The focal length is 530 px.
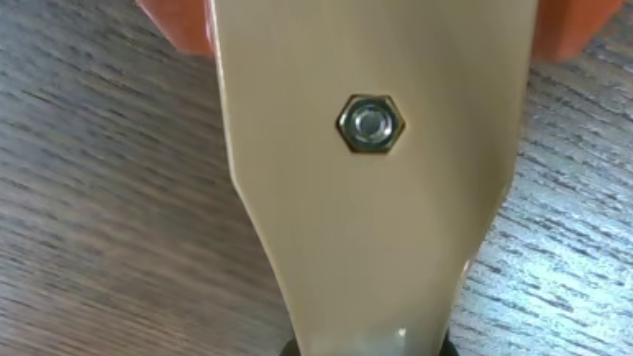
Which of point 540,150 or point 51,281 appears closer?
point 540,150

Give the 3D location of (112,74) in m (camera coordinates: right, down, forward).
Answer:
(-0.029, -0.015, 0.080)

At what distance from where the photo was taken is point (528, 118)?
0.074 m

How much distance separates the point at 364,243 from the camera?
6.4 cm

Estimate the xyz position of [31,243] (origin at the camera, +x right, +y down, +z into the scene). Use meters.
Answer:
(-0.048, 0.011, 0.096)

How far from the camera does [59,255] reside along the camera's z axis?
96 millimetres

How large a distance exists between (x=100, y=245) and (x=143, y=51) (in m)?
0.036

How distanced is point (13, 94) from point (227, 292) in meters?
0.046

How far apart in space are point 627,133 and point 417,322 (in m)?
0.041

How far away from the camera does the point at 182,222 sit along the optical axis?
90mm

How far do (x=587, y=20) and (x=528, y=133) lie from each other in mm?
20

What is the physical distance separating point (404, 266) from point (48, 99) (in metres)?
0.058

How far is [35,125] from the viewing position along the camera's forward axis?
0.280 ft

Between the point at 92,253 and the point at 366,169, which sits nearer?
the point at 366,169

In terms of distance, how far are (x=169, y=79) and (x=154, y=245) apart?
0.097 ft

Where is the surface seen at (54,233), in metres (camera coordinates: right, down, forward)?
(-0.044, 0.009, 0.094)

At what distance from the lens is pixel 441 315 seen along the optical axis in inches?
2.66

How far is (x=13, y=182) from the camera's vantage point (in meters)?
0.091

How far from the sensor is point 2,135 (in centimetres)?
8.7

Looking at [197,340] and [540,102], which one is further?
[197,340]

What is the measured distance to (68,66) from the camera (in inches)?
3.16
